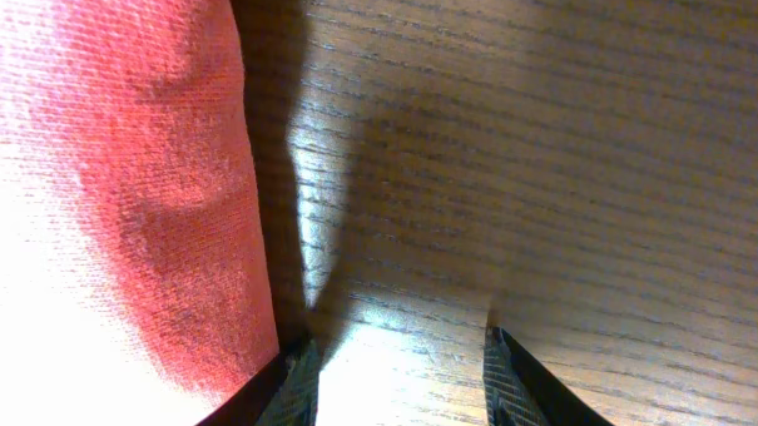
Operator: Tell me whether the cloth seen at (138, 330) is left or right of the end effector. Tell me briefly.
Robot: Left, no doubt.
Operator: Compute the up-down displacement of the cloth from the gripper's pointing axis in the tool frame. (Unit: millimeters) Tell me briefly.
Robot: Jog 19 millimetres up.
